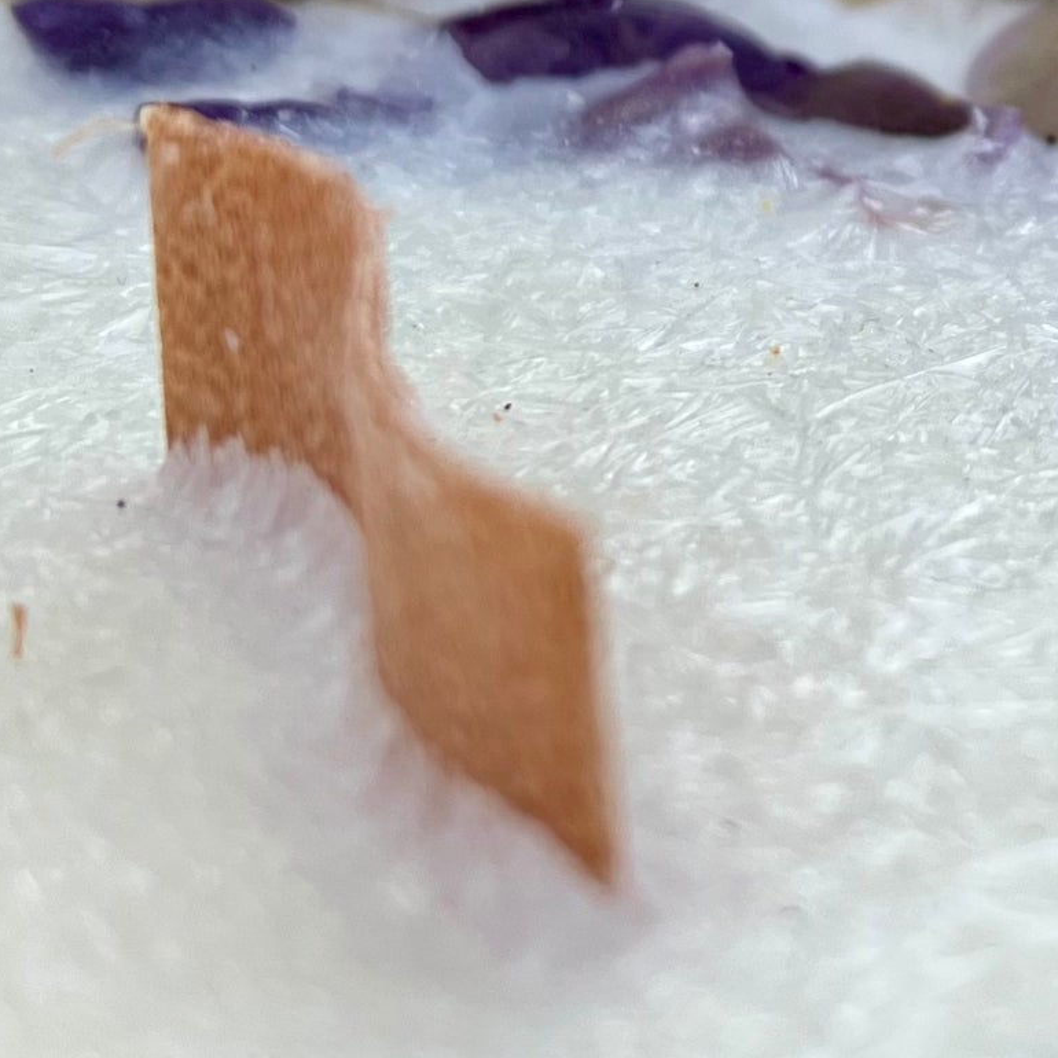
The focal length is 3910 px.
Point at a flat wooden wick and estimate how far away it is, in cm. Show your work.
Pixel: (377, 455)
Opposite edges: (155, 106), (617, 866)
Span in pixels = √((617 − 155)² + (866 − 106)²) = 889 px
True span ≈ 1.9 cm
Depth = focal length × true span / span in pixels = 3910 × 1.9 / 889 = 8.4 cm
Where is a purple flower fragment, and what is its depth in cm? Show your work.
Pixel: (679, 28)
Opposite edges: (443, 24), (974, 113)
Span in pixels = √((974 − 443)² + (113 − 24)²) = 538 px
True span ≈ 1.6 cm
Depth = focal length × true span / span in pixels = 3910 × 1.6 / 538 = 11.6 cm
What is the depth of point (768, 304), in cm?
9.9
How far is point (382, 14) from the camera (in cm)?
11.9
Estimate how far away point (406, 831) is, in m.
0.08
